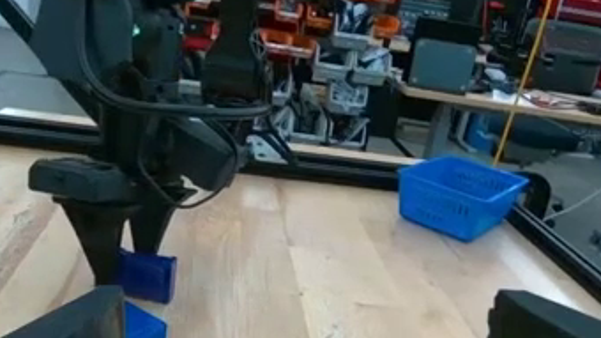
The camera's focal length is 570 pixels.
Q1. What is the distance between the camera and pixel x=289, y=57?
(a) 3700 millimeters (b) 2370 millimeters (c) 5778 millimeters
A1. (b) 2370 millimeters

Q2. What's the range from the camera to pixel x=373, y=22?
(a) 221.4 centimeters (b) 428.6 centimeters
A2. (a) 221.4 centimeters

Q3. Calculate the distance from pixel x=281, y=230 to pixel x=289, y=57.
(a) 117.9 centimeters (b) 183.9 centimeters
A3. (b) 183.9 centimeters

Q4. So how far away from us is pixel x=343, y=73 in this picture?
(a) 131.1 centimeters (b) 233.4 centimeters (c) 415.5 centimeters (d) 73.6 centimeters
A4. (b) 233.4 centimeters

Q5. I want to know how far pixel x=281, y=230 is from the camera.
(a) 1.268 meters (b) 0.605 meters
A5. (b) 0.605 meters

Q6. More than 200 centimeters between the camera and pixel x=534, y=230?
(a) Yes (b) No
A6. (b) No

